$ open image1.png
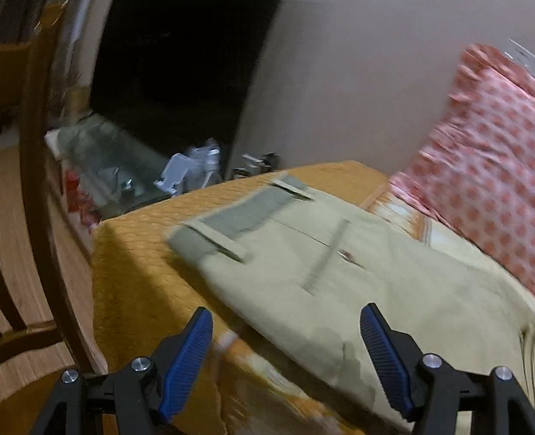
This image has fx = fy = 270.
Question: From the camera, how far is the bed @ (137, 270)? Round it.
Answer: Around 17 cm.

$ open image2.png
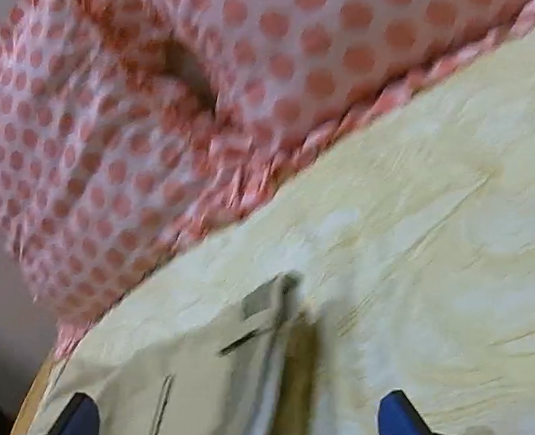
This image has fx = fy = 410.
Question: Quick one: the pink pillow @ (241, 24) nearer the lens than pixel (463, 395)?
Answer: No.

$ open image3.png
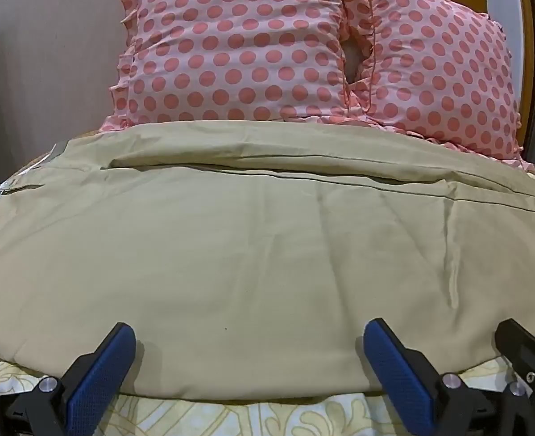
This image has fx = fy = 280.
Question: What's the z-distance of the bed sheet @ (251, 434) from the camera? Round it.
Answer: Around 7 cm.

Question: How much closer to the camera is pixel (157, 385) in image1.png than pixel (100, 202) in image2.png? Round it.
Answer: 44 cm.

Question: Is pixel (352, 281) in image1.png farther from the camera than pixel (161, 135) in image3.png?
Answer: No.

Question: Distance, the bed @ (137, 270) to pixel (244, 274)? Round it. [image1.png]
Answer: Around 8 cm.

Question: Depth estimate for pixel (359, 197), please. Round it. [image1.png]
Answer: Around 41 cm.

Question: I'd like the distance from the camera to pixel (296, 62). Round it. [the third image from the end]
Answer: Around 71 cm.

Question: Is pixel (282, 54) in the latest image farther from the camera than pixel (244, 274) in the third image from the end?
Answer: Yes.

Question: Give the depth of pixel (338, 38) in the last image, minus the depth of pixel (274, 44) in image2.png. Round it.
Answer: 11 cm.

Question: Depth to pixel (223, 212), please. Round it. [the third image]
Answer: Around 19 cm.

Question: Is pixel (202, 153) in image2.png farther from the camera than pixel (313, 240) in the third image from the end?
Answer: Yes.

